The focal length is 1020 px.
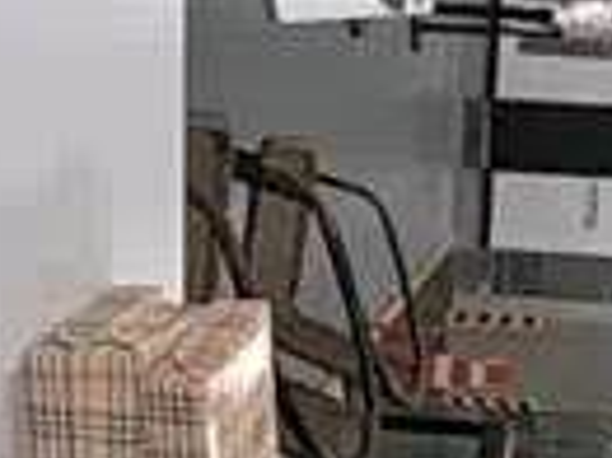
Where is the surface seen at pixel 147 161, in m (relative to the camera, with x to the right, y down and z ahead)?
(-0.092, -0.041, 0.648)

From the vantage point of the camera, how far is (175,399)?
19.30 inches

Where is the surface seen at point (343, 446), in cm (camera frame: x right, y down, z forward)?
(6.5, 34.8, 164.5)

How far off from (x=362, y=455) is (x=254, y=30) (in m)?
2.046

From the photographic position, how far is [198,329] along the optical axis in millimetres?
539

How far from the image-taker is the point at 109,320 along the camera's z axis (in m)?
0.546

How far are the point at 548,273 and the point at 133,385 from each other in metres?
9.830

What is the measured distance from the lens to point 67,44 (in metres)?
0.545

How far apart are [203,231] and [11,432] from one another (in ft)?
4.364

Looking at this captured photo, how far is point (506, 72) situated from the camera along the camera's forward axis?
9776mm

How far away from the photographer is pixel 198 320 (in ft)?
1.814

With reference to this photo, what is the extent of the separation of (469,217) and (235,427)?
29.946 feet

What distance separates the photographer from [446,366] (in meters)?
4.902

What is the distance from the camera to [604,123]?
9585 mm

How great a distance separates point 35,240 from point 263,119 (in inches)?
119.54

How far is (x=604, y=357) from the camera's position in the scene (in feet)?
25.235

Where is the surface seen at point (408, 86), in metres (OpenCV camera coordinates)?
(0.648, -0.879, 6.271)
